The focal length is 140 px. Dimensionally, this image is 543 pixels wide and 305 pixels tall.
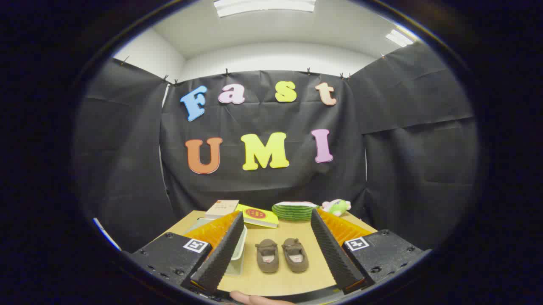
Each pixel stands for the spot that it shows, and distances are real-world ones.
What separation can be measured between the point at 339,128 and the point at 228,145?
3.217 ft

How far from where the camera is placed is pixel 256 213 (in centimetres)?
80.1

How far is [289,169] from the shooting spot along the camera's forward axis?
43.17 inches

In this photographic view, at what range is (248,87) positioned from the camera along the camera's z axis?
1157 mm

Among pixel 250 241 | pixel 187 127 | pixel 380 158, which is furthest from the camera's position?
pixel 187 127

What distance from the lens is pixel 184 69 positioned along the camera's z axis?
1.177m

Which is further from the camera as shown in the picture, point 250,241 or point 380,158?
point 380,158

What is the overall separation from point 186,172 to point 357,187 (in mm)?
1518

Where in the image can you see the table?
[292, 277]

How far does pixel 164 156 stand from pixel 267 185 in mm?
984

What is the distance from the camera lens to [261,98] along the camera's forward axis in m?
1.151

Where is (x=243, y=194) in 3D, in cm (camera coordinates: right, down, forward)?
(-25.3, 32.5, 103.6)

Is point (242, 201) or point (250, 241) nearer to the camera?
point (250, 241)

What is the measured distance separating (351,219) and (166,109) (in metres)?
1.918

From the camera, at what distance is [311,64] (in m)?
1.257

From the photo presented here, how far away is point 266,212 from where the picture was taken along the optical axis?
0.867 meters

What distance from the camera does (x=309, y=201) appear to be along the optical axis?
1.089 meters

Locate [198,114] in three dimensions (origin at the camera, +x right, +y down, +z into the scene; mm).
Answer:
(-714, -462, 1086)
